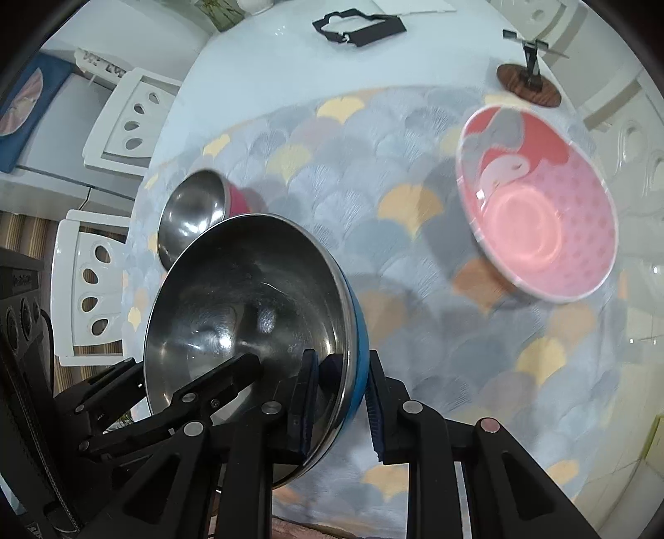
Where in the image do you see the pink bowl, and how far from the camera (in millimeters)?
(535, 207), 166 millimeters

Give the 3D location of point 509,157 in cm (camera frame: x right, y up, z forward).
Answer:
(14.7, 10.8, 15.2)

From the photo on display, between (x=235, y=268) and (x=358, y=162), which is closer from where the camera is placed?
(x=235, y=268)

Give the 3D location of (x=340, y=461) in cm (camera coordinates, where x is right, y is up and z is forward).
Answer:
(0.9, -16.9, 20.8)

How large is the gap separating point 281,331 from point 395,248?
0.123m

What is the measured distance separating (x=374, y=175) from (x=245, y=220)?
15.1 centimetres

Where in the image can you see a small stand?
(529, 78)

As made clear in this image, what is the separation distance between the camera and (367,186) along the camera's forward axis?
230mm

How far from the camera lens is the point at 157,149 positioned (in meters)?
0.399

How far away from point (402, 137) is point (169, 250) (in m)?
0.281

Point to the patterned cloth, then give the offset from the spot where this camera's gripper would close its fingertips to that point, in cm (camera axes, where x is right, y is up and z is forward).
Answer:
[415,257], offset (6.9, 6.2, 7.9)

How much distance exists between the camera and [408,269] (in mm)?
209

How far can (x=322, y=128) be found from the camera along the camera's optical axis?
25.0 cm

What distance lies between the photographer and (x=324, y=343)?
146mm

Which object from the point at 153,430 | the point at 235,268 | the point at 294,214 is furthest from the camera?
the point at 294,214

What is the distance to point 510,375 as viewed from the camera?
16.9 centimetres

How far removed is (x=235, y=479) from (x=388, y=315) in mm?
183

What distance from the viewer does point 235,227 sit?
13.3 centimetres

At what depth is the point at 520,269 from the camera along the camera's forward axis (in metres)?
0.168

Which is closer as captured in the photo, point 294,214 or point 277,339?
point 277,339
